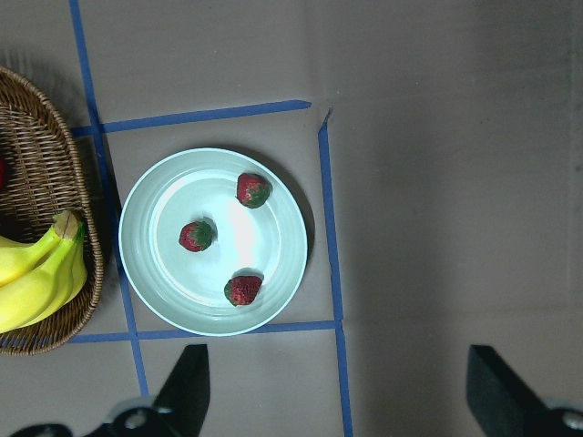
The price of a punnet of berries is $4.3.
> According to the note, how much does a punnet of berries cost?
$4.3
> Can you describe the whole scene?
A pale round plate with three strawberries sits on a grey surface marked with lines of blue tape. To its left is a brown wicker basket with yellow bananas and something red inside. Two dark gripper fingers reach in from the bottom of the view.
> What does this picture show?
It shows a gripper above a grey surface marked with blue tape, with a plate of strawberries and a wicker basket holding bananas.
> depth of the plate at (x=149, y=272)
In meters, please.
approx. 0.464 m
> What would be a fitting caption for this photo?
Three strawberries rest on a pale plate beside a fruit basket.
